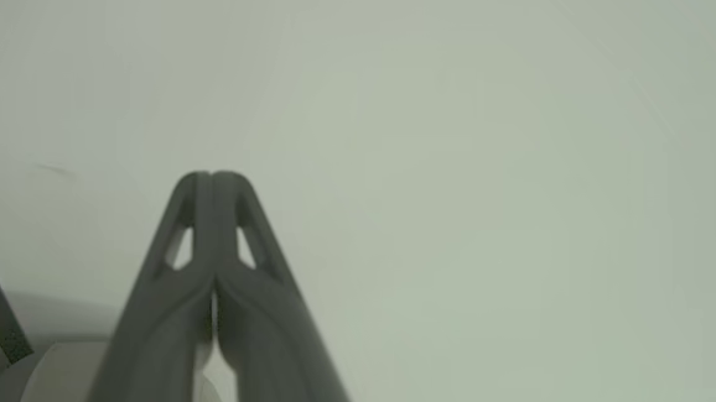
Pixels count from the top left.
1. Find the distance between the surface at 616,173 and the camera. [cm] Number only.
70.5
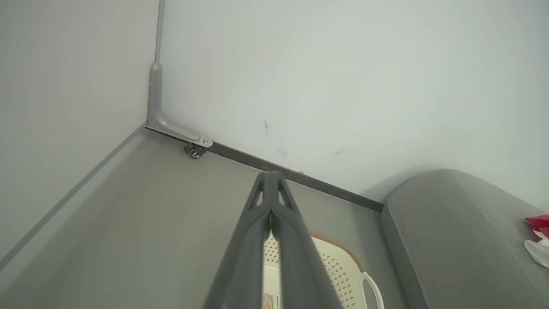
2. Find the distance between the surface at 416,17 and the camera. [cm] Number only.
46.1
